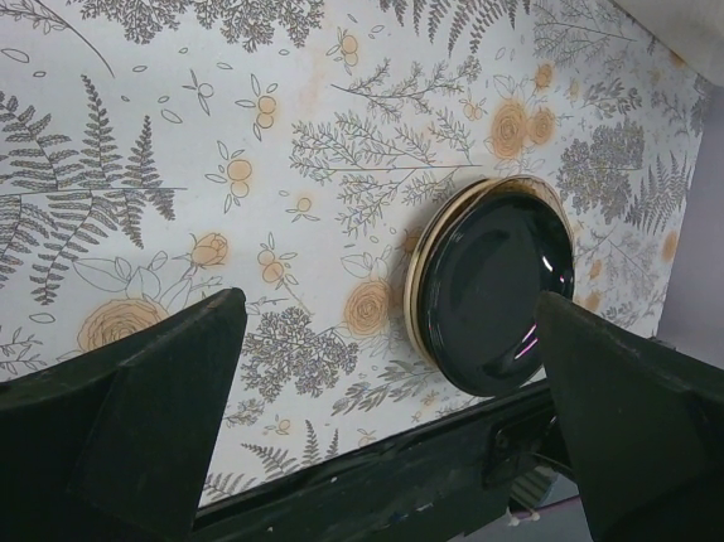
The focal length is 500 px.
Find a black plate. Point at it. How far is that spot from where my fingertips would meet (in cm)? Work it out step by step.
Where the fingertips would meet: at (389, 304), depth ≈ 14.9 cm
Black plate: at (506, 252), depth ≈ 36.9 cm
Ahead = object depth - fingertip depth = 36.9 - 14.9 = 22.0 cm
Right of the fingertips ≈ 8.5 cm
Down from the fingertips ≈ -1.2 cm
Straight-line distance = √(ahead² + right² + down²) = √(22.0² + 8.5² + (-1.2)²) = 23.6 cm
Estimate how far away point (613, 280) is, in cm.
54.3
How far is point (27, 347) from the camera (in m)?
0.213
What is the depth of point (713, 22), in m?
0.379
